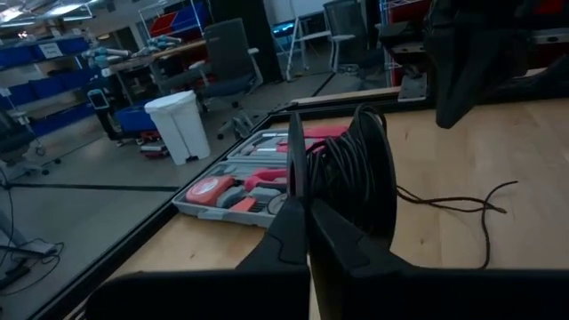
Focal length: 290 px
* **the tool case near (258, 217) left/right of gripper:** left
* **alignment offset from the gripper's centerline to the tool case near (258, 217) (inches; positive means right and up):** [-1.7, -4.6]
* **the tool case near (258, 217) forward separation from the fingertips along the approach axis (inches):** 7.5
